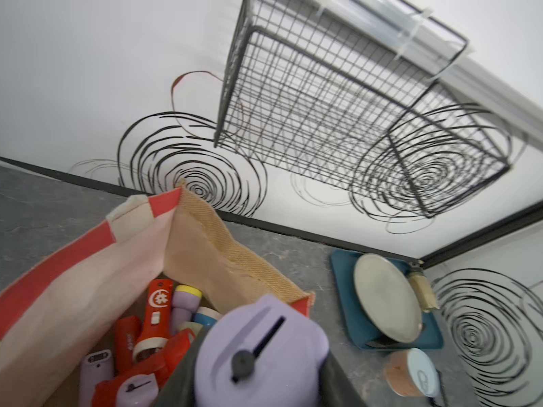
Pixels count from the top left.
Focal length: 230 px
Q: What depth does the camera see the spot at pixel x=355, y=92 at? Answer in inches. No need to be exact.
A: 14 in
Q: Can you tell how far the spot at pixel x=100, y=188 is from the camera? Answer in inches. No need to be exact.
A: 18 in
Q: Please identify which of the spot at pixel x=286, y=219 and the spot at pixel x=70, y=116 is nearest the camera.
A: The spot at pixel x=70, y=116
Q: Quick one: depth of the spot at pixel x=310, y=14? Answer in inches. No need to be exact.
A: 11 in
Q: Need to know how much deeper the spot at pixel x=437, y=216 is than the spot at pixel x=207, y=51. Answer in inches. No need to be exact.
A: 12 in
